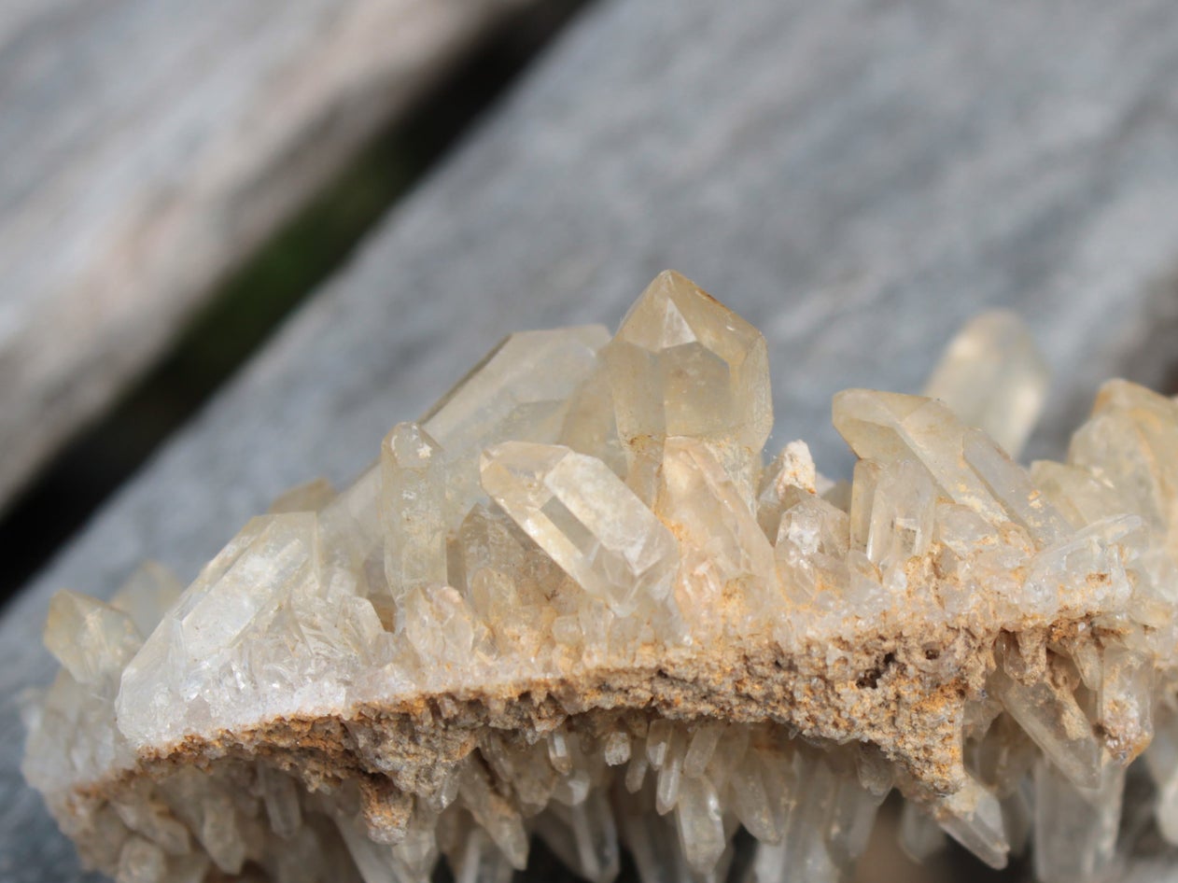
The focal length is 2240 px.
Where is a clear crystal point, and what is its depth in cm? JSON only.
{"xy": [690, 370], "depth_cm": 17.2}
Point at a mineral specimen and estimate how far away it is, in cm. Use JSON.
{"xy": [678, 651], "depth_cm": 17.1}
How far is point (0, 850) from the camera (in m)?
0.22
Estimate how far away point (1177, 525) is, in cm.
19.0
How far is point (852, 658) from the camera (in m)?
0.17
